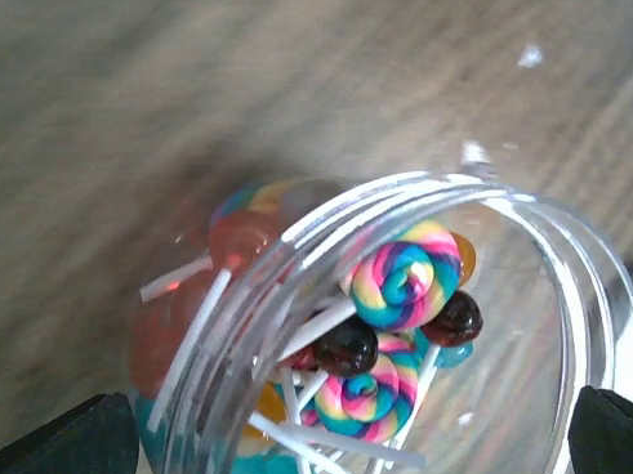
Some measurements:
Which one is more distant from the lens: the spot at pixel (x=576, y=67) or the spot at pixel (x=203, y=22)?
It would be the spot at pixel (x=576, y=67).
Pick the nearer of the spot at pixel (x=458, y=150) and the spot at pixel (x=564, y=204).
the spot at pixel (x=458, y=150)
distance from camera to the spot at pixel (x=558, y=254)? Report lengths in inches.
6.6 inches or so.
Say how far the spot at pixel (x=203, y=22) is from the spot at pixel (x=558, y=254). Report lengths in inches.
Roughly 5.2 inches.
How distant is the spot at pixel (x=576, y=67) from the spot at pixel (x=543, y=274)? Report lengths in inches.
My estimate is 2.8 inches.
